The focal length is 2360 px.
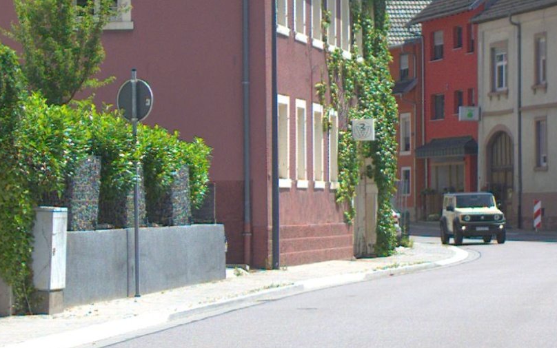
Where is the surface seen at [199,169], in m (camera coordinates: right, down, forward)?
(-1.27, -0.08, 38.00)

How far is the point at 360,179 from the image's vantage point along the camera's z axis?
54951 mm

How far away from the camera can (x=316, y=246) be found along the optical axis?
163 ft

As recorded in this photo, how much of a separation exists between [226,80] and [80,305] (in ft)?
60.9

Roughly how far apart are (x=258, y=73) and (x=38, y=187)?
19446 mm

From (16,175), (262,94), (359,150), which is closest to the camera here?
(16,175)

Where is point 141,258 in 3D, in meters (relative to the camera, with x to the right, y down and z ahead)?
(-1.92, 1.17, 33.11)

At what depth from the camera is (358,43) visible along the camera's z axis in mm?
55219

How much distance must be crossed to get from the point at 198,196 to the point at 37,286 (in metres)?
10.8

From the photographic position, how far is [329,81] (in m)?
51.4

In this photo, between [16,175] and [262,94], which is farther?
[262,94]

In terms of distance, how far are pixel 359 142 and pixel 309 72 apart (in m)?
6.17

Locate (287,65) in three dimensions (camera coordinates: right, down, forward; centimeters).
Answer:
(17, -214, 4691)

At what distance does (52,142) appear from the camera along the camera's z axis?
27939 mm

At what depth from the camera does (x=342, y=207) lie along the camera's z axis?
52.9m

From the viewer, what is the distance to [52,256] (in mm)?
28195

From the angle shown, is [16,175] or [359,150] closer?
[16,175]

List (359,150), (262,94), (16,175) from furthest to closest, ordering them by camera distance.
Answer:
1. (359,150)
2. (262,94)
3. (16,175)

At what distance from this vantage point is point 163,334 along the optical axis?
24.3 meters

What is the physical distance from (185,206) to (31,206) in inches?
416

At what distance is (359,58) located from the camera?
55.0m

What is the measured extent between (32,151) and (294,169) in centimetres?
1943
